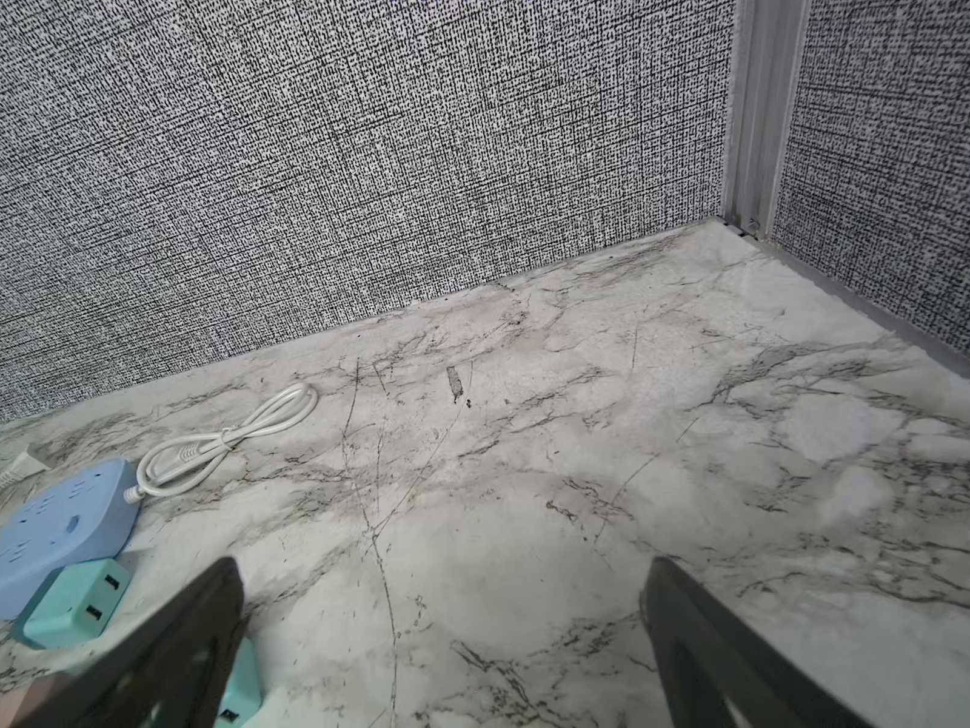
The teal plug near column 70, row 617 is positioned to the gripper's left.
Horizontally, the blue power strip is offset from the gripper to the left.
Counting only the direction the gripper points, the blue power strip is ahead of the jaw tips by 15.5 centimeters.
From the lens, the teal plug near column 70, row 617 is about 24.6 centimeters away.
In the gripper's frame, the teal plug near column 70, row 617 sits relative to its pointing line, up or down, at 15.9 centimeters down.
